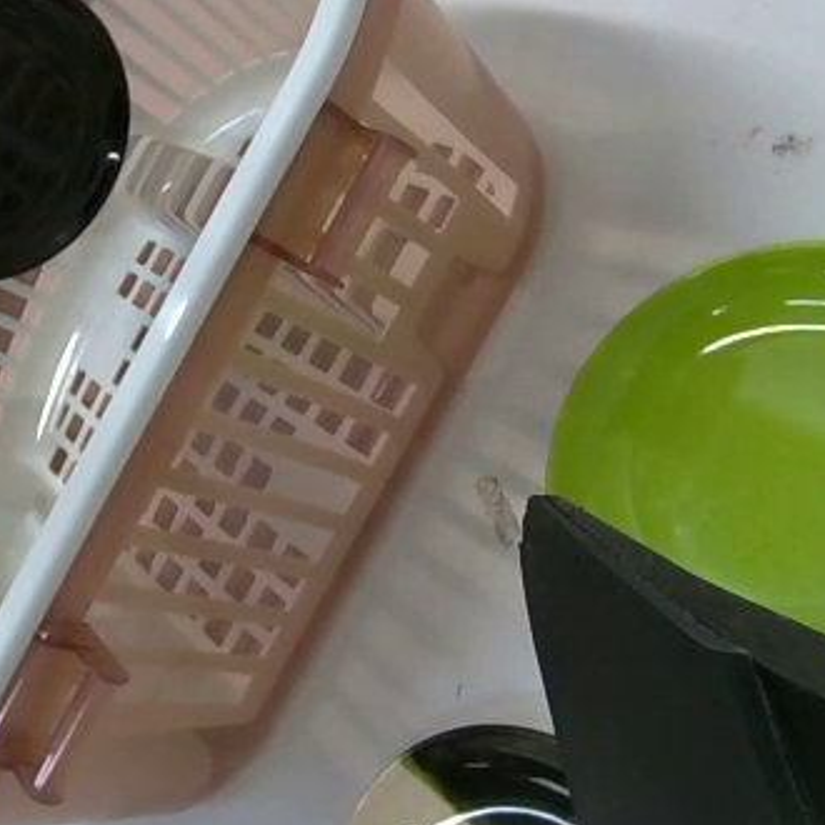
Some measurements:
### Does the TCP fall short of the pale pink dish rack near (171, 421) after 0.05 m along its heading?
yes

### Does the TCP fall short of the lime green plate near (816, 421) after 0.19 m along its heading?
no

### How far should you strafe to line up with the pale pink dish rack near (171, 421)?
2.6 cm to the left

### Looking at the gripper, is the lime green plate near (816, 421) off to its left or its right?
right

